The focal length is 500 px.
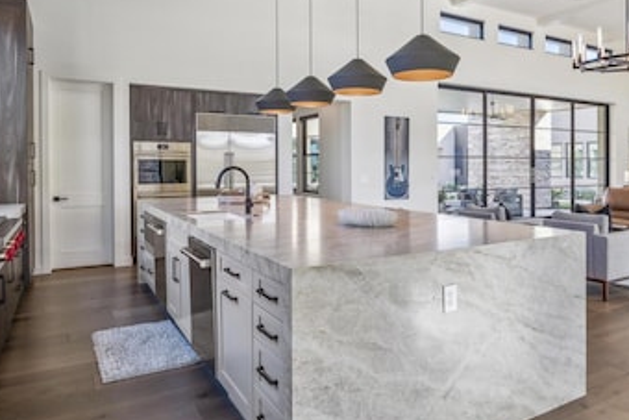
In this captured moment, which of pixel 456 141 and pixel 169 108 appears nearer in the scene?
pixel 169 108

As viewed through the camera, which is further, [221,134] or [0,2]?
[221,134]

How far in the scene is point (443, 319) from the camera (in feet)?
7.24

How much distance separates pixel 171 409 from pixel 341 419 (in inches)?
47.5

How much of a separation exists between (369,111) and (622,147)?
7.30 m

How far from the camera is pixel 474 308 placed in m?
2.28

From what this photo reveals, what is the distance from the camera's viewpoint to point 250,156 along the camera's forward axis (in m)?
6.92

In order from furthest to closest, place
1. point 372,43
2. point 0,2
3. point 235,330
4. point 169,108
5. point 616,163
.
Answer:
1. point 616,163
2. point 372,43
3. point 169,108
4. point 0,2
5. point 235,330

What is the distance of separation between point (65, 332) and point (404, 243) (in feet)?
9.64

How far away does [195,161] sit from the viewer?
6646 millimetres

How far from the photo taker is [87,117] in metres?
6.35

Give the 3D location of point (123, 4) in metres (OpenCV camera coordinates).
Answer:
(-2.30, -2.52, 6.10)

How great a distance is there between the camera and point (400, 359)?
2116mm

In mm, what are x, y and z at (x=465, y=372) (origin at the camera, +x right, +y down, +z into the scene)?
(686, 720, 2291)

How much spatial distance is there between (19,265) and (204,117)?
2931 mm

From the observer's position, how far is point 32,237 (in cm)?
545

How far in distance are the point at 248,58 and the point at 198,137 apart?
1.32m

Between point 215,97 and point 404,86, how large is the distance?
3162 mm

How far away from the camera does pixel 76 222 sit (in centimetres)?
641

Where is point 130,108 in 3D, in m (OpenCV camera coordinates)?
(-2.23, -1.28, 6.28)

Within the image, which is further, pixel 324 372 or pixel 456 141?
pixel 456 141

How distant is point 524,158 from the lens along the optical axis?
9.96 m

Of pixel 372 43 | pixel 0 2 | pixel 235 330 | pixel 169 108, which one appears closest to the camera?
pixel 235 330
